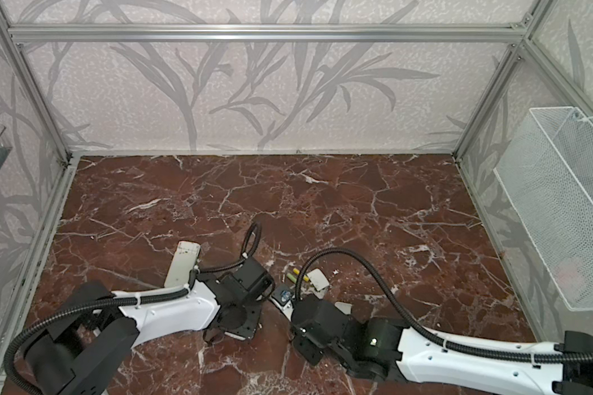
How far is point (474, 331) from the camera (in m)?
0.906
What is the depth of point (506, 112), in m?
1.085
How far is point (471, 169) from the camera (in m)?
1.251
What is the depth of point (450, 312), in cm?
93.4
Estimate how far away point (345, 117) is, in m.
1.202
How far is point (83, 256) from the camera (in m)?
1.026
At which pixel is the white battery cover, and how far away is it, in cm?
(317, 277), 98.5 cm
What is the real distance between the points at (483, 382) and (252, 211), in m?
0.689
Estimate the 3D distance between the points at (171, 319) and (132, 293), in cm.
6.9
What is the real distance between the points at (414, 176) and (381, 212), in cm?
17.5
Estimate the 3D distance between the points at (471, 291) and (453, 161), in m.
0.442
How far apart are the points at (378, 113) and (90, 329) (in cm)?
97.8
